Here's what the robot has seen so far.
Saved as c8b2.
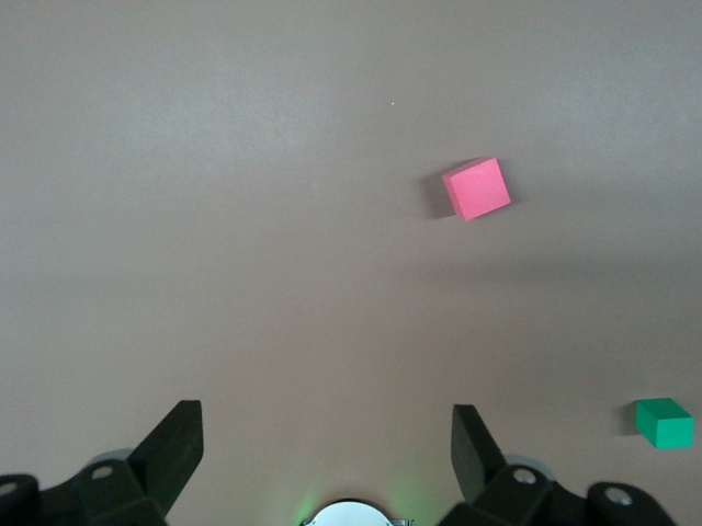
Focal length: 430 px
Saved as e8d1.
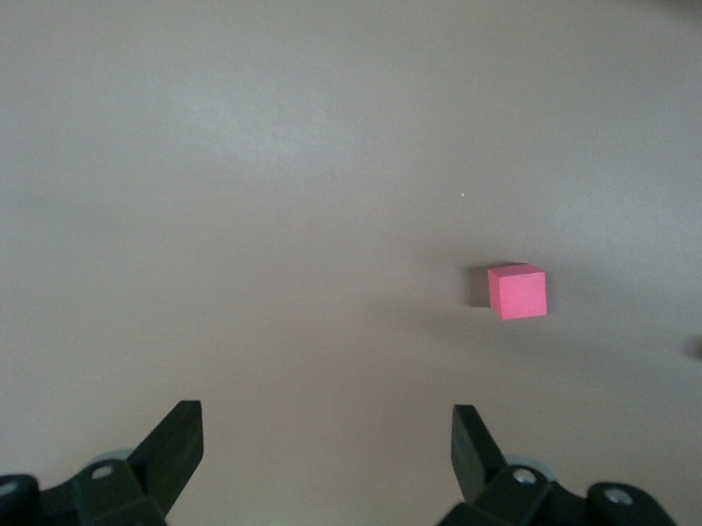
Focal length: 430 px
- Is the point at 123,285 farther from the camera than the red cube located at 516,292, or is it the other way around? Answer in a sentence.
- The point at 123,285 is more distant.
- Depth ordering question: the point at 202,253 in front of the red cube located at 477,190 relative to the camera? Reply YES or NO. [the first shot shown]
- NO
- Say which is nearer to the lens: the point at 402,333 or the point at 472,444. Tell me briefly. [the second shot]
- The point at 472,444, I think.
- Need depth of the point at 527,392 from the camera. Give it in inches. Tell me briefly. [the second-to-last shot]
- Looks like 25.8 in.
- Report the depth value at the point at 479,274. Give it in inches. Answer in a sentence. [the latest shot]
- It's 24.4 in away.
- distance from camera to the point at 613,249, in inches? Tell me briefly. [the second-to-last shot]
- 23.2 in from the camera.
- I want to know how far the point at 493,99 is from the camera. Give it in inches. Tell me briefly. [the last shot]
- Roughly 22.6 in from the viewpoint.
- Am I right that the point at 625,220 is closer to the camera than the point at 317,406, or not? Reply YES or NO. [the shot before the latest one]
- YES
